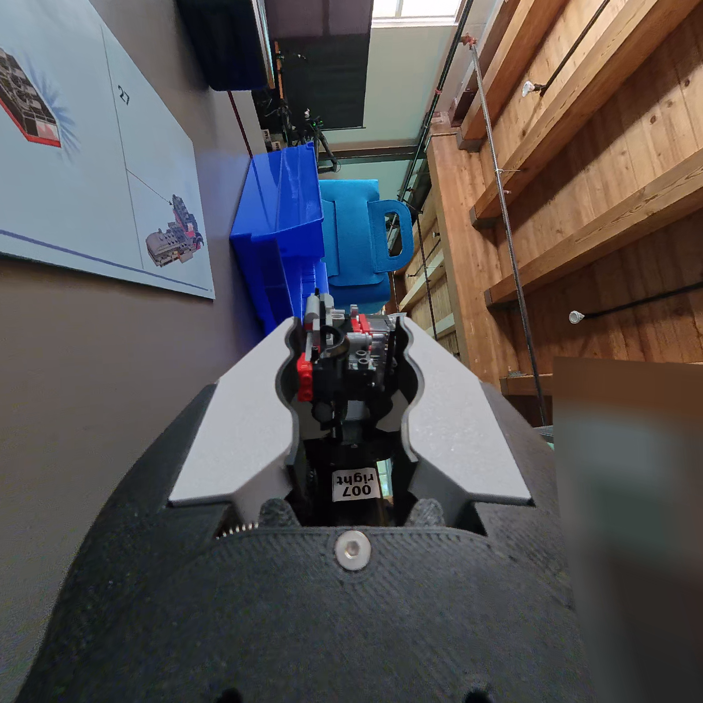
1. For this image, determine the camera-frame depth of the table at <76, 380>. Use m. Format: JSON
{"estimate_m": 0.11}
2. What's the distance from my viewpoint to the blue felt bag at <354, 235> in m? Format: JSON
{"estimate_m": 0.72}
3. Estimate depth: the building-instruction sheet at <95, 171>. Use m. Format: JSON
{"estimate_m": 0.13}
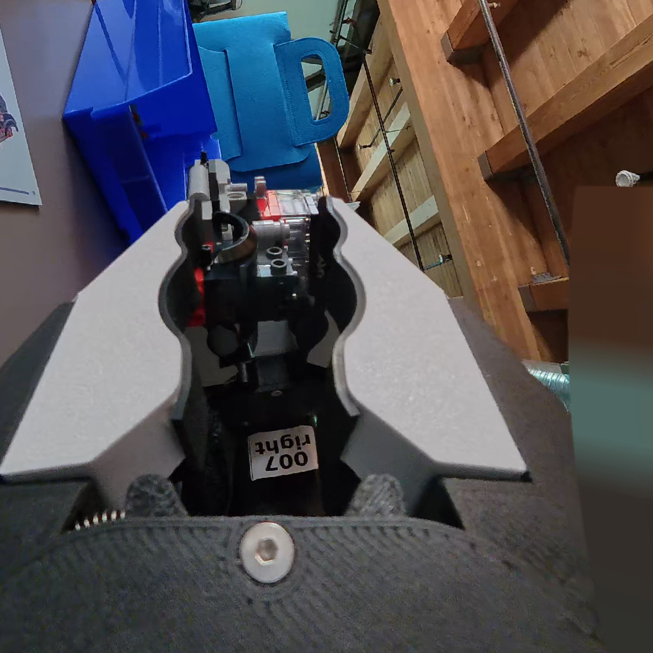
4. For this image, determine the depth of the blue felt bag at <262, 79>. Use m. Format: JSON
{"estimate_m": 0.67}
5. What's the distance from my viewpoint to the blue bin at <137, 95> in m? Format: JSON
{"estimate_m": 0.28}
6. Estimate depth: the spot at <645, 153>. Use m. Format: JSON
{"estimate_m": 2.92}
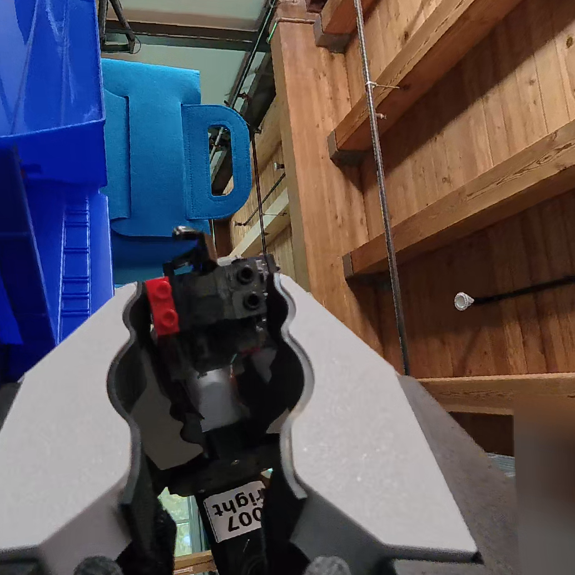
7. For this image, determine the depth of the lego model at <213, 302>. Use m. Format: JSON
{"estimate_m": 0.13}
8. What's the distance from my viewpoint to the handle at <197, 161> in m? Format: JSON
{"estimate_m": 0.70}
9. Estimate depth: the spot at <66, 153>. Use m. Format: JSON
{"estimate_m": 0.52}
